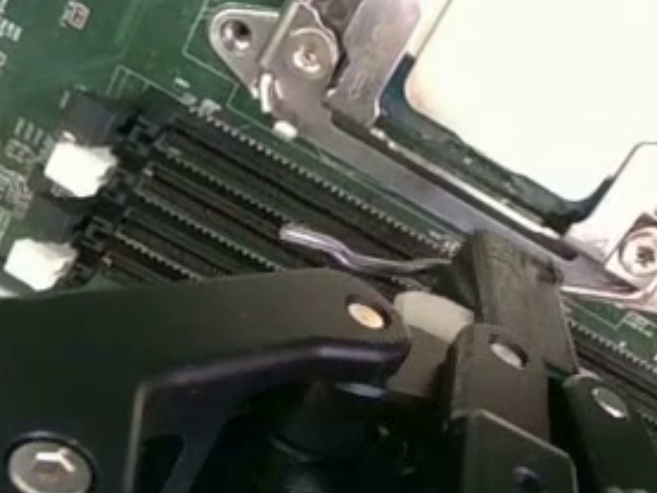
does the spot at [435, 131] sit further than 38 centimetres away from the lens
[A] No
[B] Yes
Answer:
[A] No
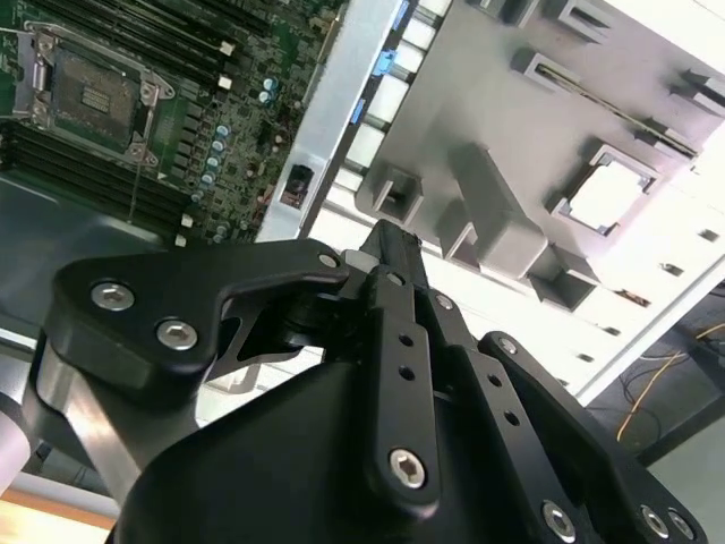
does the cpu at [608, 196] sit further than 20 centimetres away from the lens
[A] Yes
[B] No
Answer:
[A] Yes
